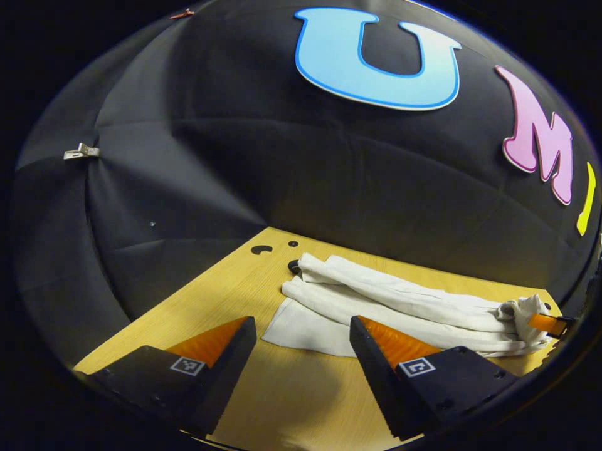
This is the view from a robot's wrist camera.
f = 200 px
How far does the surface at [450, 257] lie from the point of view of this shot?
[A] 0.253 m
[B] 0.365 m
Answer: [B]
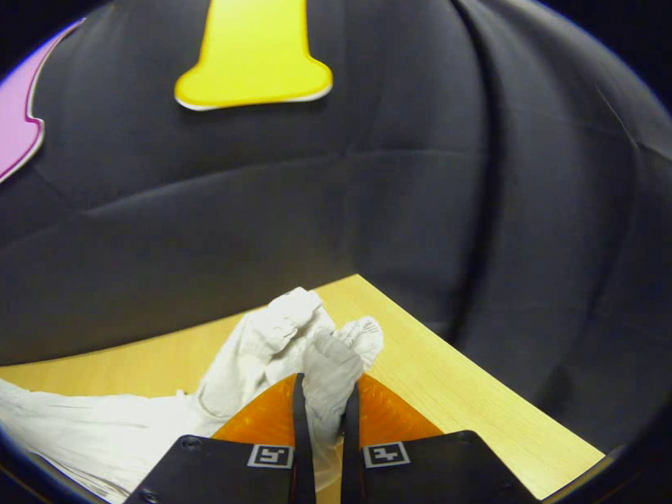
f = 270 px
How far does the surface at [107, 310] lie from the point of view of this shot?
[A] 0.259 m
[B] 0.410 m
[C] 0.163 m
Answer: [A]
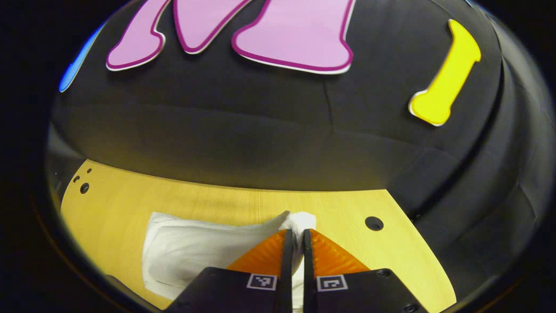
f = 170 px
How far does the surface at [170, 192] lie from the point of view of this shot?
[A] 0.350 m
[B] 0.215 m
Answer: [A]
